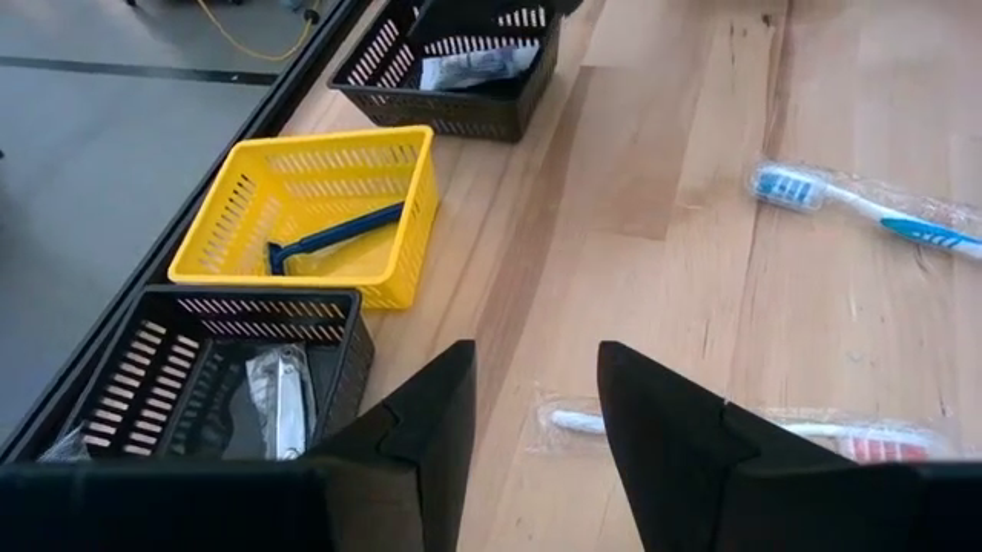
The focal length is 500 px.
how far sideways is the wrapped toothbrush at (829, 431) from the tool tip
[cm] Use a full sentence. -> The lateral move that lines the hand up with the wrapped toothbrush at (829, 431) is 13.9 centimeters right.
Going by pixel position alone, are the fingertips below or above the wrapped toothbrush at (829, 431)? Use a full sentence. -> In the image, the fingertips are above the wrapped toothbrush at (829, 431).
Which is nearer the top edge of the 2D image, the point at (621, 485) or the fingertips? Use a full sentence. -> The fingertips are nearer the top of the 2D image than the point at (621, 485).
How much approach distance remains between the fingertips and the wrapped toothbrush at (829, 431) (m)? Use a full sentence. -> The along-axis distance from the fingertips to the wrapped toothbrush at (829, 431) works out to 0.088 meters.
